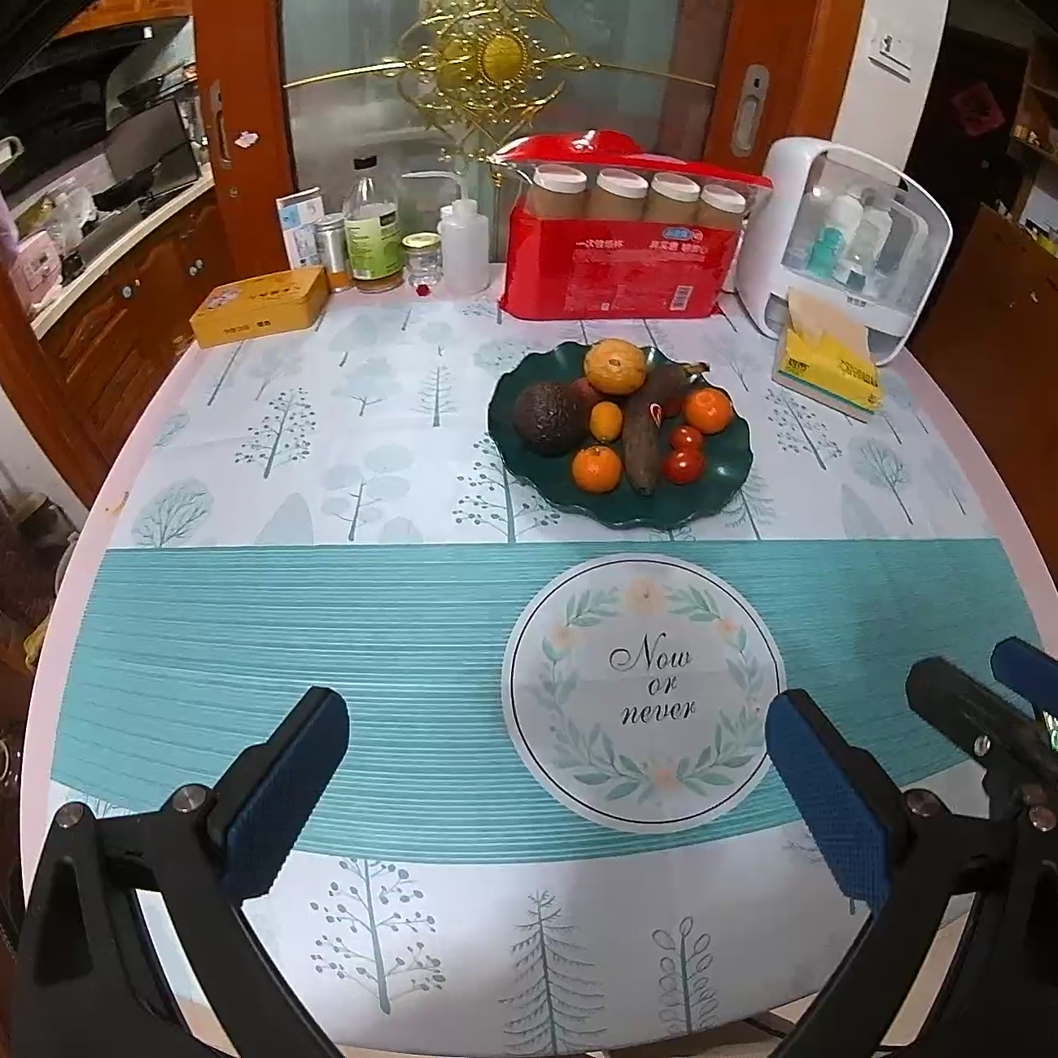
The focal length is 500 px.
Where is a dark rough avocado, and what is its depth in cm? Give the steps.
Location: (552, 420)
Edges: (524, 388), (575, 445)
Size in the image = sqrt((575 - 524)^2 + (445 - 388)^2) = 76 px
Actual size ≈ 6.4 cm
Depth = focal length * actual size / size in the image = 500 * 6.4 / 76 = 42.1 cm
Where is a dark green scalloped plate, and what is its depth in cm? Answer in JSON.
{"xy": [674, 504], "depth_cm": 39.9}
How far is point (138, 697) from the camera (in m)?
0.278
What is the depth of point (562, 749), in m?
0.299
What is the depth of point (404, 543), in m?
0.375
